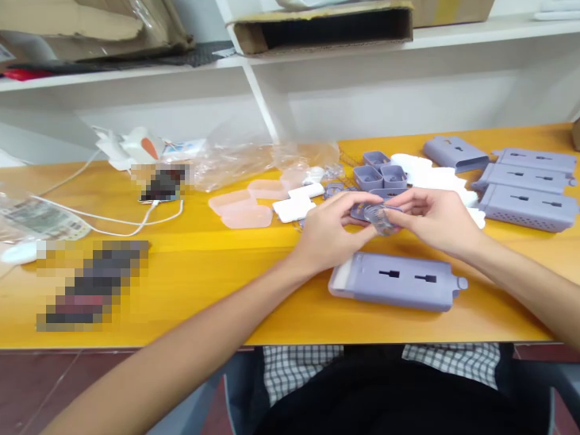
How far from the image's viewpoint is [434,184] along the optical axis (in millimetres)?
400

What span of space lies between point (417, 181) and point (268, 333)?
0.38m

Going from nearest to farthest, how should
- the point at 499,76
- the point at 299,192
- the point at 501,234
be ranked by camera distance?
the point at 501,234 → the point at 299,192 → the point at 499,76

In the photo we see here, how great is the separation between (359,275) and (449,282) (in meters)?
0.10

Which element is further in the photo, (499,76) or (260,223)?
(499,76)

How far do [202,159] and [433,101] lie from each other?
741 mm

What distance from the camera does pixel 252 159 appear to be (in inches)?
23.03

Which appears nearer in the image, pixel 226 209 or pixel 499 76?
pixel 226 209

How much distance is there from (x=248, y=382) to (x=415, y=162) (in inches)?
23.87

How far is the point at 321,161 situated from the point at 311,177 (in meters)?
0.06

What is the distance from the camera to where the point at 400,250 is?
0.34 metres

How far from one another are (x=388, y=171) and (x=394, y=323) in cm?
35.6

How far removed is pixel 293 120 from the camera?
932 millimetres

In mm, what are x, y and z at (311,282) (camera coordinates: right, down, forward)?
(29, 116, 335)

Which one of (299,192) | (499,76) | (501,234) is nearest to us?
(501,234)

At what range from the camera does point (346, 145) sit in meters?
0.58

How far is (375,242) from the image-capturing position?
360 mm

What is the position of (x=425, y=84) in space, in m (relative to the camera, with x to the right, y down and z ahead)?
(0.416, -0.542, 0.742)

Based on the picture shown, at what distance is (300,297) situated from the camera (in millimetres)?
316

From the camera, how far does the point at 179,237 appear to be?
47.6cm

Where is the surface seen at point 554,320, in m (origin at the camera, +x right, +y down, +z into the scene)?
(0.246, 0.128, 0.189)

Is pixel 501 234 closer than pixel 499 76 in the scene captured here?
Yes

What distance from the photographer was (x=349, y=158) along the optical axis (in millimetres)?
547
